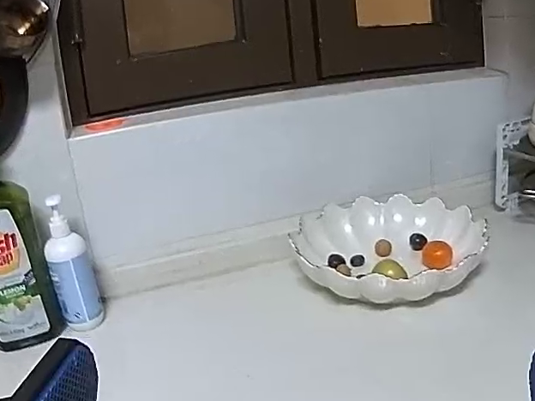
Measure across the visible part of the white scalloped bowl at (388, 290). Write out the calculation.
Actual size ~ 27.9 cm
Edge pixels: (294, 257), (487, 242)
Size in pixels = sqrt((487 - 294)**2 + (257 - 242)**2) = 194 px
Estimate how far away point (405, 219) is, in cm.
85.8
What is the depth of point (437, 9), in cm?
94.1
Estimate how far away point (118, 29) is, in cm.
74.4
